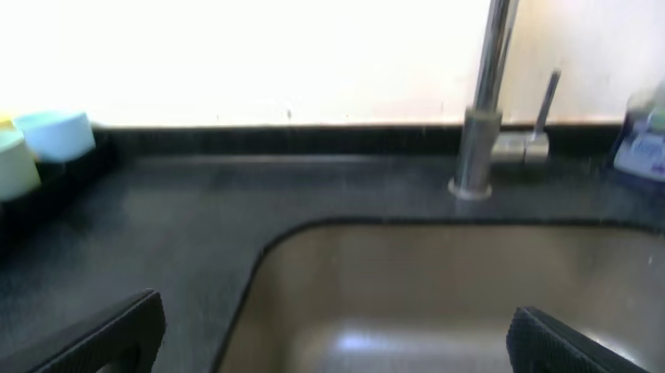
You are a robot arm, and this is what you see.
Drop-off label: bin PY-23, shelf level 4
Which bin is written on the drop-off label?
PY-23
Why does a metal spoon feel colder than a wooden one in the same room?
Metal conducts heat away from your hand faster than wood does.
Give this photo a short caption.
Kitchen sink in a dark countertop
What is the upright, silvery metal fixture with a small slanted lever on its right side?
A faucet
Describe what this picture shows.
A blurry view of a metal sink set in a dark countertop, with a faucet behind it, pale cup-like items on the left, and dark gripper tips at the bottom edge.
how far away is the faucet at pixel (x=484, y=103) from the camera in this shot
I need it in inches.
13.9 inches.
